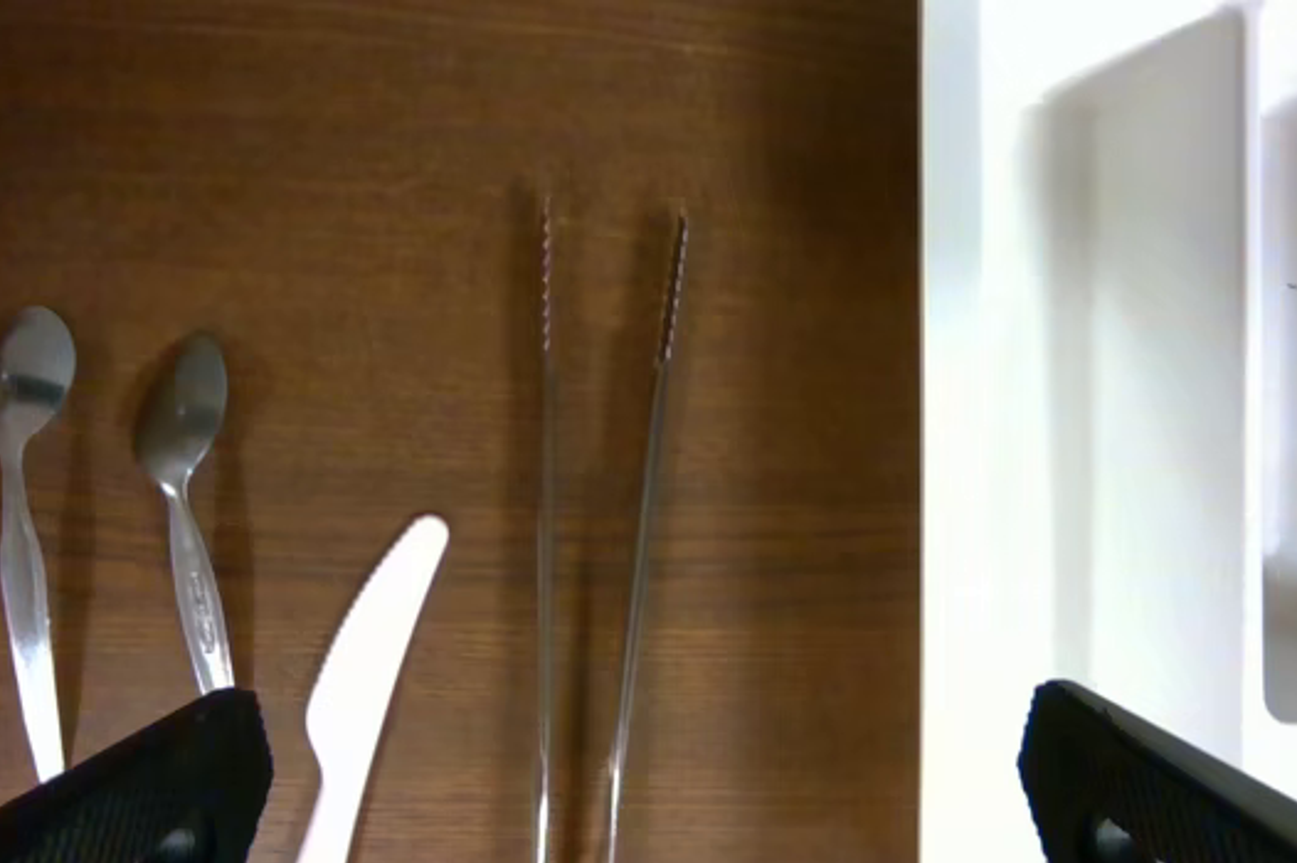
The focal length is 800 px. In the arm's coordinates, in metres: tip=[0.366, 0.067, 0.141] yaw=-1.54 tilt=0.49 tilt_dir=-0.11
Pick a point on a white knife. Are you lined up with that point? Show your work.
White knife: at (361, 669)
Spot straight below the gripper: (611, 571)
Offset right in the image ~ -0.075 m
Offset up in the image ~ -0.029 m
Image right, in the arm's axes = (cos(yaw), sin(yaw)) = (cos(-1.54), sin(-1.54)) = (0.031, -1.000)
Image up, in the arm's axes = (-sin(yaw), cos(yaw)) = (1.000, 0.031)
Move = offset right * image right + offset up * image up = -0.075 * (0.031, -1.000) + (-0.029) * (1.000, 0.031) = (-0.031, 0.074) m
Target = tip + move = (0.366, 0.067) + (-0.031, 0.074) = (0.335, 0.141) m
Length of the move = sqrt((-0.031)**2 + 0.074**2) = 0.080 m
Lined up (within 0.02 m)? 0.080 >= 0.02, so no
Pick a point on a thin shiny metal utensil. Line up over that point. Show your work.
Thin shiny metal utensil: at (679, 260)
Spot straight below the gripper: (611, 571)
Offset right in the image ~ 0.020 m
Offset up in the image ~ 0.096 m
Image right, in the arm's axes = (cos(yaw), sin(yaw)) = (cos(-1.54), sin(-1.54)) = (0.031, -1.000)
Image up, in the arm's axes = (-sin(yaw), cos(yaw)) = (1.000, 0.031)
Move = offset right * image right + offset up * image up = 0.020 * (0.031, -1.000) + 0.096 * (1.000, 0.031) = (0.097, -0.017) m
Target = tip + move = (0.366, 0.067) + (0.097, -0.017) = (0.463, 0.050) m
Length of the move = sqrt(0.097**2 + (-0.017)**2) = 0.098 m
Already lined up (within 0.02 m)? 0.098 >= 0.02, so no
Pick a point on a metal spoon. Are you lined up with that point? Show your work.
Metal spoon: at (20, 380)
Spot straight below the gripper: (611, 571)
Offset right in the image ~ -0.172 m
Offset up in the image ~ 0.055 m
Image right, in the arm's axes = (cos(yaw), sin(yaw)) = (cos(-1.54), sin(-1.54)) = (0.031, -1.000)
Image up, in the arm's axes = (-sin(yaw), cos(yaw)) = (1.000, 0.031)
Move = offset right * image right + offset up * image up = -0.172 * (0.031, -1.000) + 0.055 * (1.000, 0.031) = (0.050, 0.174) m
Target = tip + move = (0.366, 0.067) + (0.050, 0.174) = (0.416, 0.241) m
Length of the move = sqrt(0.050**2 + 0.174**2) = 0.181 m
Lined up (within 0.02 m)? 0.181 >= 0.02, so no
